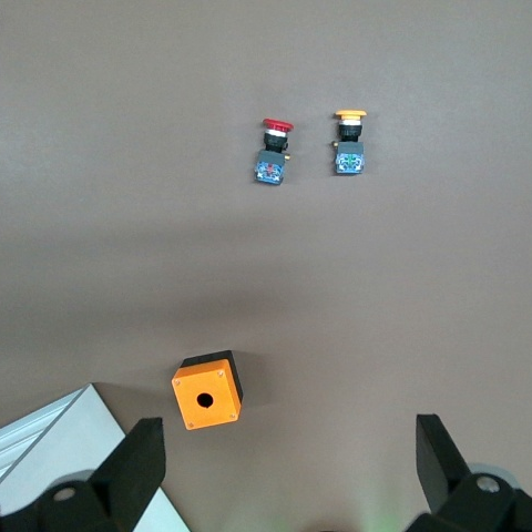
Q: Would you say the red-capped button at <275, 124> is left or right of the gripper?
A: left
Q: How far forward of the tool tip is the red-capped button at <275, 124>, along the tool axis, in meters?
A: 0.383
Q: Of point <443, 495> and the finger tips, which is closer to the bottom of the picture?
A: point <443, 495>
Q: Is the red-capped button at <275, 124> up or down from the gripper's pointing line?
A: up
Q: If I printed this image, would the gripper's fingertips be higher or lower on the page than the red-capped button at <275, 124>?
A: lower
